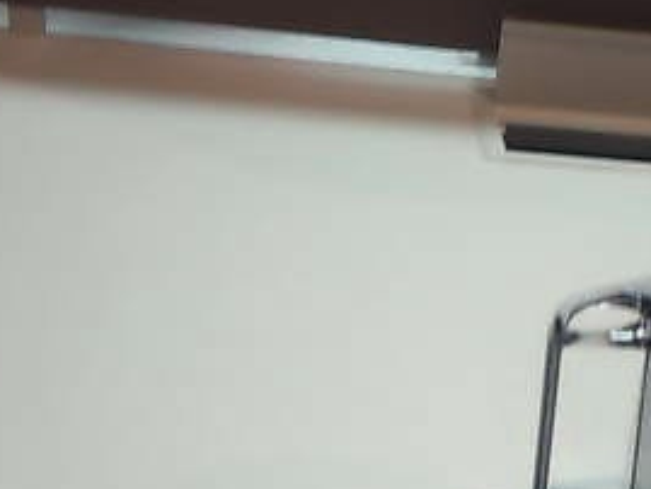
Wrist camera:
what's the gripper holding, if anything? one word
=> Nothing
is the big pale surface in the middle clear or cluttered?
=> The pale surface in the middle is clear.
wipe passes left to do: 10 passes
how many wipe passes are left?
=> There are 10 passes left.
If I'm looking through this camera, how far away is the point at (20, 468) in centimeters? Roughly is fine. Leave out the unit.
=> 37
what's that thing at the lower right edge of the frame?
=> It's a shiny metal object with upright bars and a curved top, partly cut off by the frame.
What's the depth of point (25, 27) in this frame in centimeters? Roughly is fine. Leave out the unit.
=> 78
